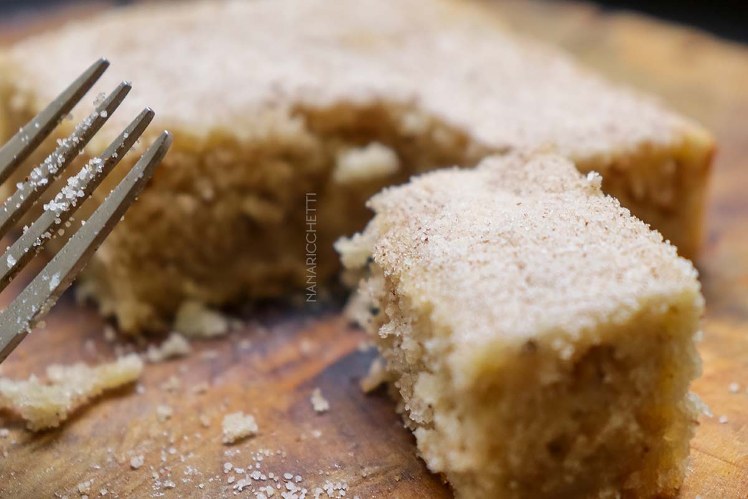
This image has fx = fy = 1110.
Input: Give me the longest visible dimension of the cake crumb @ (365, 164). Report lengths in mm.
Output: 11 millimeters
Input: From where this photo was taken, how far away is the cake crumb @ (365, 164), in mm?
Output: 187 millimeters
